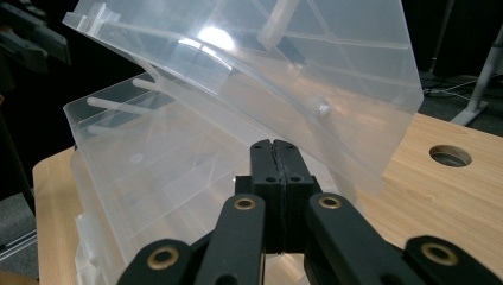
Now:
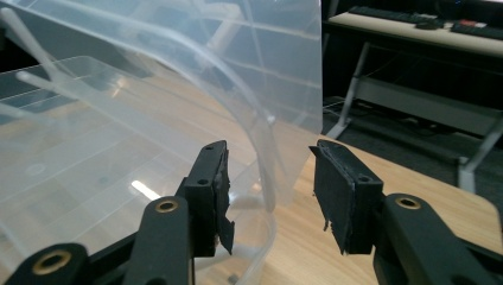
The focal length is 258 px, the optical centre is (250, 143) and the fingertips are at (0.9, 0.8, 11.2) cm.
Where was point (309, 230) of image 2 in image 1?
[412, 229]
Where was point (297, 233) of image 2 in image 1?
[395, 230]
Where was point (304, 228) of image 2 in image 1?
[407, 226]
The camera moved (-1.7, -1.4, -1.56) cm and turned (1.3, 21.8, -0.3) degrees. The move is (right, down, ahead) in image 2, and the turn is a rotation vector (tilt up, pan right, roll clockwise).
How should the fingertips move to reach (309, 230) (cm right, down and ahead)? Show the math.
Same point in image 1: (412, 229)
Lens distortion: small, but the shift is too small to rely on once the turn is undone
Depth: about 34.6 cm
Right of the camera = (x - centre x) * depth / focal length = (309 - 250) * 34.6 / 258 = 7.9 cm
Down from the camera = (y - centre y) * depth / focal length = (230 - 143) * 34.6 / 258 = 11.7 cm
From the fingertips = (right, down, depth) - fingertips = (7.9, 11.7, 34.6) - (0.9, 0.8, 11.2) = (7.0, 10.9, 23.4) cm
Would the fingertips close on that exact spot? no
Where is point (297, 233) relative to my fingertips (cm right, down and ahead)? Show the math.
Same point in image 1: (395, 230)
Lens distortion: small, but the shift is too small to rely on once the turn is undone
Depth: about 34.1 cm
Right of the camera = (x - centre x) * depth / focal length = (297 - 250) * 34.1 / 258 = 6.2 cm
Down from the camera = (y - centre y) * depth / focal length = (233 - 143) * 34.1 / 258 = 11.9 cm
From the fingertips = (right, down, depth) - fingertips = (6.2, 11.9, 34.1) - (0.9, 0.8, 11.2) = (5.3, 11.1, 22.9) cm
Would the fingertips close on that exact spot? no
